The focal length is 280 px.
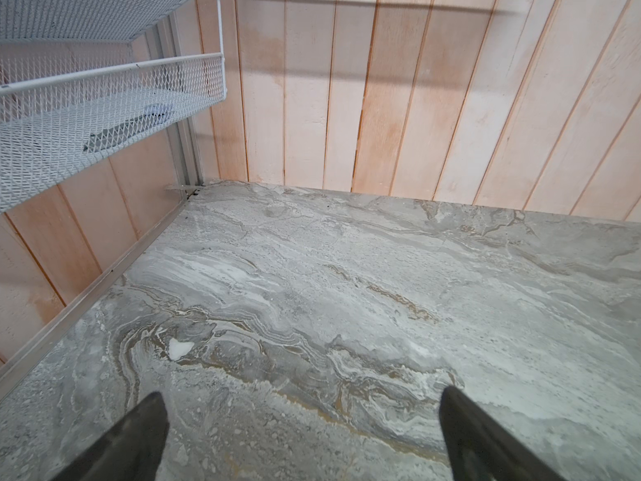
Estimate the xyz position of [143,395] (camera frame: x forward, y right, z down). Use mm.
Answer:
(191, -129, 105)

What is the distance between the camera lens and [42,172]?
0.144 m

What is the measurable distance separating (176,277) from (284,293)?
11.7cm

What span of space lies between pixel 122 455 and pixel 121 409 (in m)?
0.160

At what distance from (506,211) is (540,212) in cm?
5.1

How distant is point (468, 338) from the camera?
0.820 ft

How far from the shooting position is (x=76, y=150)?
168mm

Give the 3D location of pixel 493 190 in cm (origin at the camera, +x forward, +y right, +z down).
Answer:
(46.0, 27.4, -7.5)

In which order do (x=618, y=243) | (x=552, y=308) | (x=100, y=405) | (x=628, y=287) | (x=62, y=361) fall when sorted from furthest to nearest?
(x=618, y=243) > (x=628, y=287) > (x=552, y=308) > (x=62, y=361) > (x=100, y=405)

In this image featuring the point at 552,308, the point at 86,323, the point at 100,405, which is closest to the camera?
the point at 100,405

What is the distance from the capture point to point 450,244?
0.359 meters

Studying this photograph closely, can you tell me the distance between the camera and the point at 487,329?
0.853 ft

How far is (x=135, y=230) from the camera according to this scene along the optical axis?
1.282 feet

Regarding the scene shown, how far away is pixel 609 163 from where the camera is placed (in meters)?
0.424

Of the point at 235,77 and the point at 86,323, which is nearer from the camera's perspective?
the point at 86,323

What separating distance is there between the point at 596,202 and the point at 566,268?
0.650ft

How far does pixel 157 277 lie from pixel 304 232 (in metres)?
0.177

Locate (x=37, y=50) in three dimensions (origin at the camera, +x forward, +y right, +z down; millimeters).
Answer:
(229, -248, -156)

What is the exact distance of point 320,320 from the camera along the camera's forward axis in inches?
10.00

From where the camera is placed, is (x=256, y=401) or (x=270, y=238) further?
(x=270, y=238)

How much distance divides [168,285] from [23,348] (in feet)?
0.509

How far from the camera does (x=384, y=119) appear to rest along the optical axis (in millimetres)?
425

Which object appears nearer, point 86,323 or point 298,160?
point 86,323
